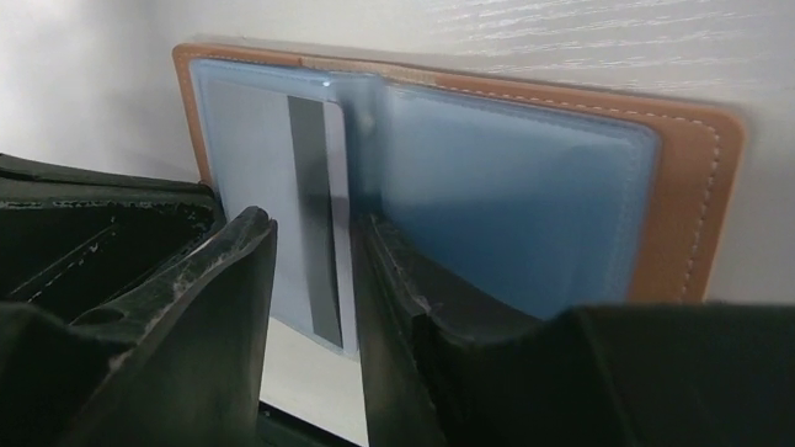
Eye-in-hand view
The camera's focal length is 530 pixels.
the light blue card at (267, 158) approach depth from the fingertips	23 millimeters
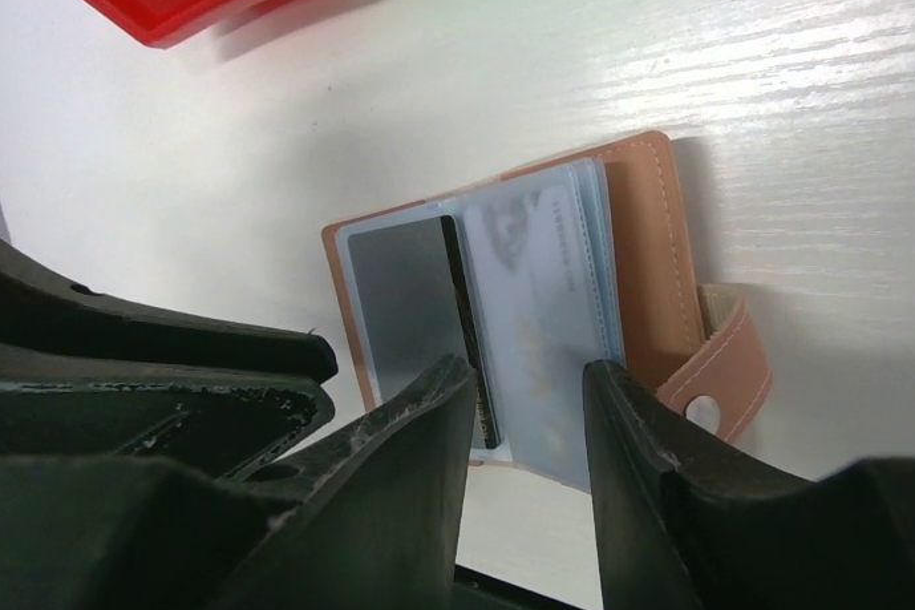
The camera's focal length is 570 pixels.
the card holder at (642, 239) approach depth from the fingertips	33 millimeters
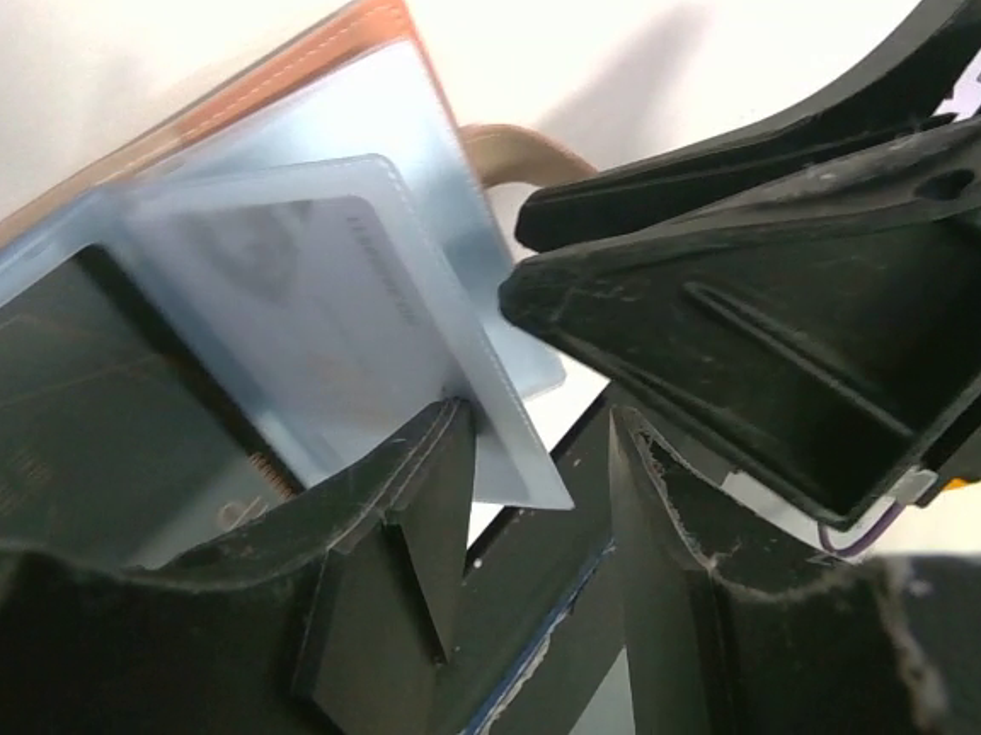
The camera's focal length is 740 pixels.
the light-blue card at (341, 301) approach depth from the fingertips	6 millimeters
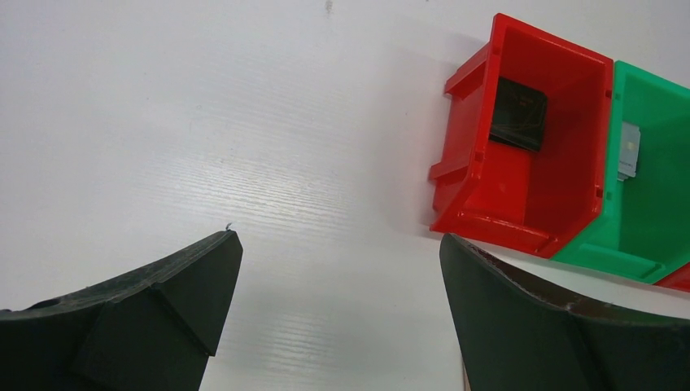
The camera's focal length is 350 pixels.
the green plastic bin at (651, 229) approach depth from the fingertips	119 millimeters
